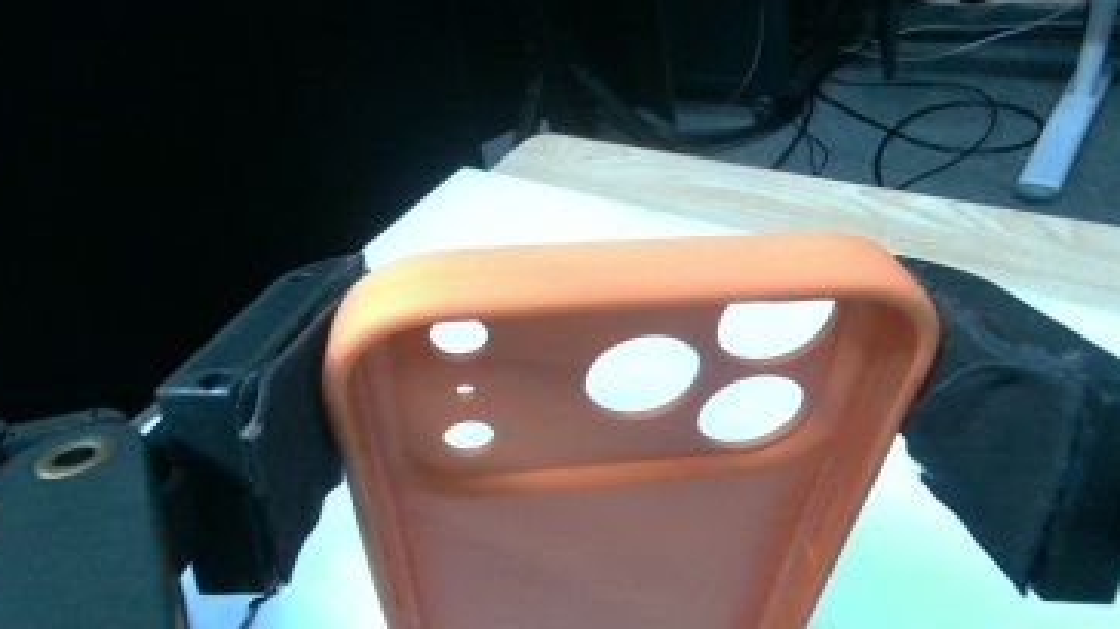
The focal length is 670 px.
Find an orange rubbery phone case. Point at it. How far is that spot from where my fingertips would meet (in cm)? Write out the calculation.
Where the fingertips would meet: pixel (606, 298), depth ~ 11.2 cm
Orange rubbery phone case: pixel (612, 461), depth ~ 9.3 cm
Forward = object depth - fingertip depth = 9.3 - 11.2 = -1.9 cm
Right of the fingertips ~ -0.1 cm
Down from the fingertips ~ 2.2 cm
Straight-line distance = sqrt(forward**2 + right**2 + down**2) = sqrt((-1.9)**2 + (-0.1)**2 + 2.2**2) = 2.9 cm
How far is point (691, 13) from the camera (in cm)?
158.4
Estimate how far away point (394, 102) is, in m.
1.309
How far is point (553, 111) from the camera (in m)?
1.603
